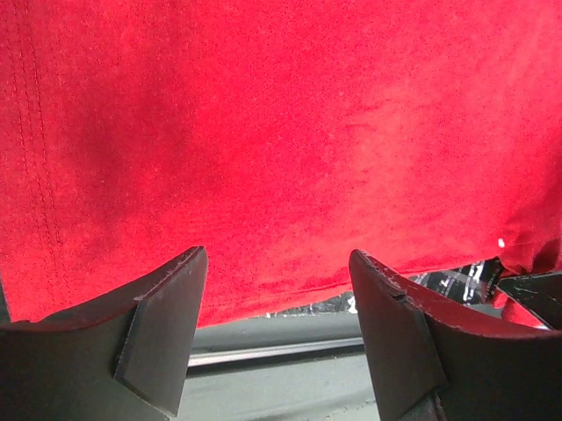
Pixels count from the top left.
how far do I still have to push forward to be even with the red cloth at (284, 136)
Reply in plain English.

That'd be 8 centimetres.

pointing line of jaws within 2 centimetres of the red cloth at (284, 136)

Yes.

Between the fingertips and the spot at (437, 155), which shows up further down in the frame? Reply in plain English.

The fingertips are further down in the frame.

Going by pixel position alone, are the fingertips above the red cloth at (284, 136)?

No.

